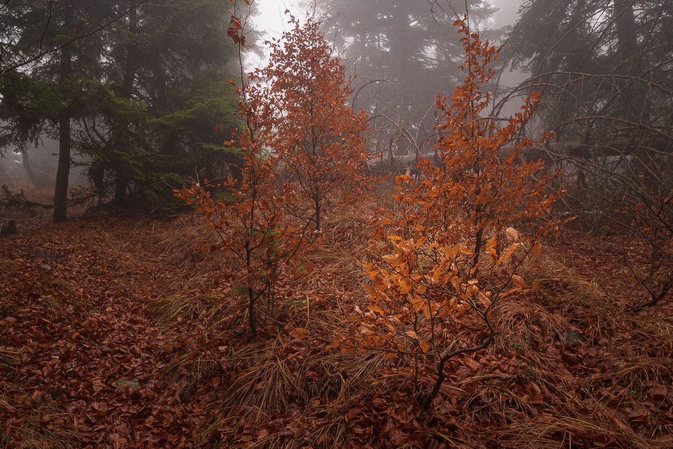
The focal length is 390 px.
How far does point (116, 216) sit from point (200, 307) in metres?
4.86

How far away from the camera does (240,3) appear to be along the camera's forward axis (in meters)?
10.9

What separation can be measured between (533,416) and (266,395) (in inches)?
67.3

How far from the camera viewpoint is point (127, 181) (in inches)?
313

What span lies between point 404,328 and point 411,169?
6115 millimetres

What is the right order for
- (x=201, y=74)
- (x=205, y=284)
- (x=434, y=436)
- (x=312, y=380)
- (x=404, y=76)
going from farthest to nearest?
(x=404, y=76), (x=201, y=74), (x=205, y=284), (x=312, y=380), (x=434, y=436)

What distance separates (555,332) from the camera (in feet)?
9.71

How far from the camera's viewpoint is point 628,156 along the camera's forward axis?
198 inches

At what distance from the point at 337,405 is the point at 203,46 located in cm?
824

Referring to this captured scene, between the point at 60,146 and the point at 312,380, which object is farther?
the point at 60,146

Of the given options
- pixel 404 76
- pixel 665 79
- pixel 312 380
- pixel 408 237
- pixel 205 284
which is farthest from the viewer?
pixel 404 76

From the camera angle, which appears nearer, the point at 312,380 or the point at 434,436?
the point at 434,436

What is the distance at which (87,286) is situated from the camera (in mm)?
4512

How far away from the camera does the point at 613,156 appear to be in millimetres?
6481

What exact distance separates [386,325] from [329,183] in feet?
11.1

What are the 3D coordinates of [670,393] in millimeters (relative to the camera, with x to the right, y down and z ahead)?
(2014, 1013, 2274)

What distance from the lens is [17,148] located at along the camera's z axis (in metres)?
7.32

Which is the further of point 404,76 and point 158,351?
point 404,76

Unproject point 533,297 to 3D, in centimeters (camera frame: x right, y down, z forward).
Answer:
(177, 65, 342)

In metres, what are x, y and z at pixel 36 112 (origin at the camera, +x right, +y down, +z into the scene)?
(-4.74, -1.78, 6.36)

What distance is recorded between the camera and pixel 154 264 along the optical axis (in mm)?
5613

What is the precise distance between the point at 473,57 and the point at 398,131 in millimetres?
3527

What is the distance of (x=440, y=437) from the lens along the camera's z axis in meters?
2.17
